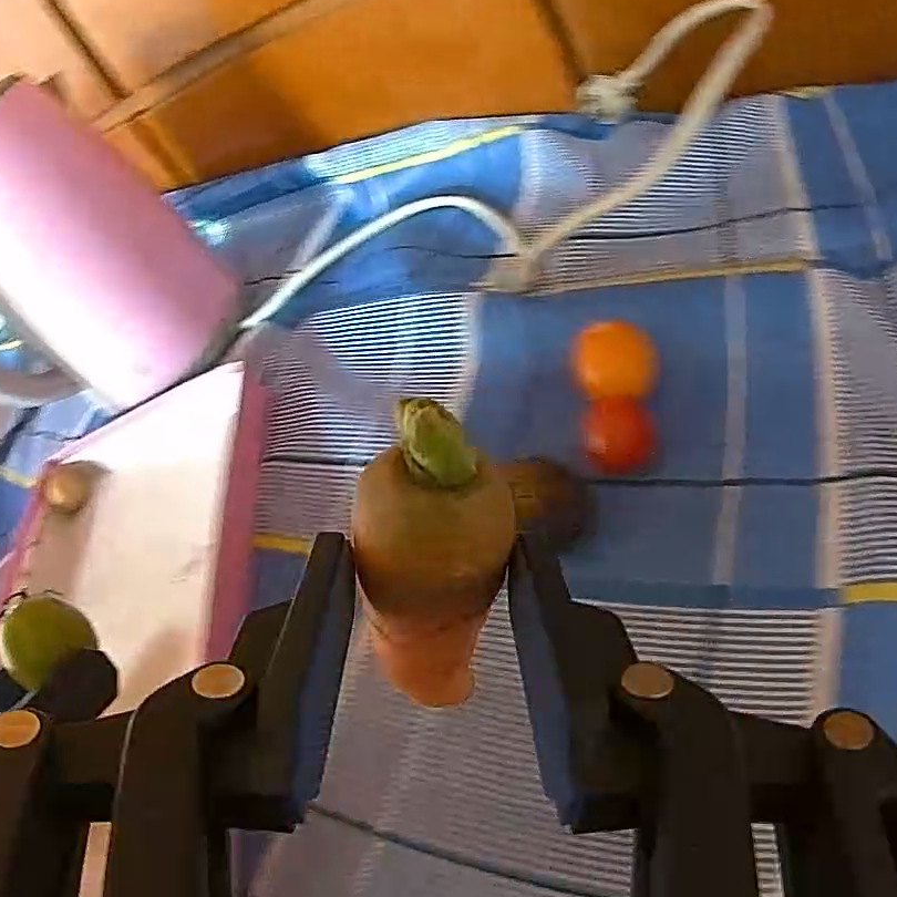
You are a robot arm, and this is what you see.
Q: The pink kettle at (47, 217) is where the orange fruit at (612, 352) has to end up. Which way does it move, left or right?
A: Left
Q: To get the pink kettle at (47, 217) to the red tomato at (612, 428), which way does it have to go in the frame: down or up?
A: Down
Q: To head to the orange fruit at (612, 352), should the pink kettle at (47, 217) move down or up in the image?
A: Down
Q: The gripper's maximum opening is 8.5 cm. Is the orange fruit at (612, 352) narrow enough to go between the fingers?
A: Yes
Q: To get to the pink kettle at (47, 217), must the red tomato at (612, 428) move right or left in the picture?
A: Left
